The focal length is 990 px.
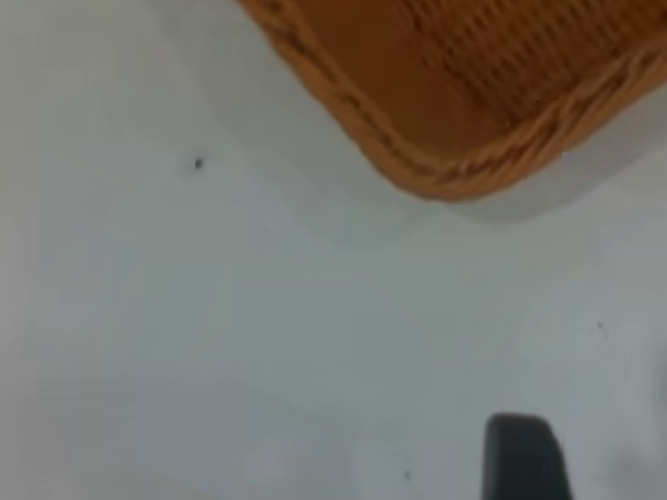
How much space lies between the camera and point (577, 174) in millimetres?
392

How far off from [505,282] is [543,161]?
0.099m

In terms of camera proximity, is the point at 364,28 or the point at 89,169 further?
the point at 89,169

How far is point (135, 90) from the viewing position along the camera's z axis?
0.454 metres

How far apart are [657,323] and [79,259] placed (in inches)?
9.89

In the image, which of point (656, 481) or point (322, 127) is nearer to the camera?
point (656, 481)

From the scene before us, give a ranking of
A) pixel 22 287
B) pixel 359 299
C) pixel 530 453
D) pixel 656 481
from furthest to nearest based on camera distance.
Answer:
1. pixel 22 287
2. pixel 359 299
3. pixel 656 481
4. pixel 530 453

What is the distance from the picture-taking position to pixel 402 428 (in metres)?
0.403

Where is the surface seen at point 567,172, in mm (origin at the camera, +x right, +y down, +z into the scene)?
(93, -31, 394)

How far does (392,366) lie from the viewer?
0.407 m

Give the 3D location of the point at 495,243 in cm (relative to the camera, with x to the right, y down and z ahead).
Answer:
(6.5, -0.3, 40.0)

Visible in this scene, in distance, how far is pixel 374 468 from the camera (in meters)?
0.405

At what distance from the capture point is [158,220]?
444 mm

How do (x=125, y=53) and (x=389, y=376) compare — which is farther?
(x=125, y=53)

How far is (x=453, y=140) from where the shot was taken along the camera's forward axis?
0.357 metres

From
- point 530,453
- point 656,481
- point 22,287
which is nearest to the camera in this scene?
point 530,453

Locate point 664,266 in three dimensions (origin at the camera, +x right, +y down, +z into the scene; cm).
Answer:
(12.6, 0.6, 37.9)

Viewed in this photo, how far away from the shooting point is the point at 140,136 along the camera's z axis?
0.451m

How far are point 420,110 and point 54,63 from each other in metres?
0.199

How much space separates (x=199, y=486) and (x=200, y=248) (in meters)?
0.102

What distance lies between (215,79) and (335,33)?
0.356ft

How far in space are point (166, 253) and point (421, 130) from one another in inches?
5.96

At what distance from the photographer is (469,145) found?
364 millimetres
